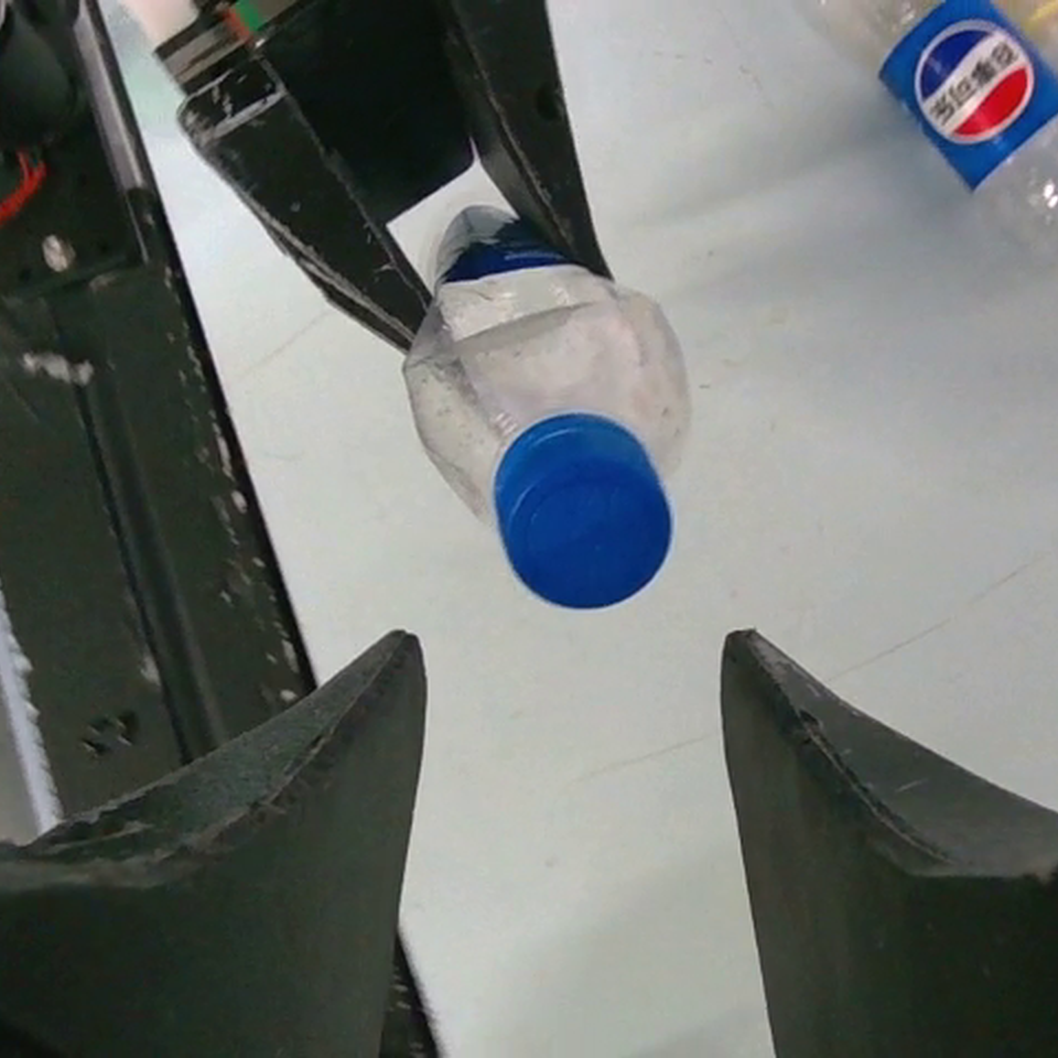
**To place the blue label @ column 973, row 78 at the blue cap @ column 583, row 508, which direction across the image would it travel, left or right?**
Left.

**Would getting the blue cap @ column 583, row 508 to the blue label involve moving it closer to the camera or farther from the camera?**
Farther.

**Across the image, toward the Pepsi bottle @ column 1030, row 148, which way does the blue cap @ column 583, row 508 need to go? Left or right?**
Right.

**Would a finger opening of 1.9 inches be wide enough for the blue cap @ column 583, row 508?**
Yes.

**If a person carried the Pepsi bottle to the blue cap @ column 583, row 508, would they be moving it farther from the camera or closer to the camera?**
Closer.

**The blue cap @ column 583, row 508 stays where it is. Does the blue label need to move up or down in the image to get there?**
Down.

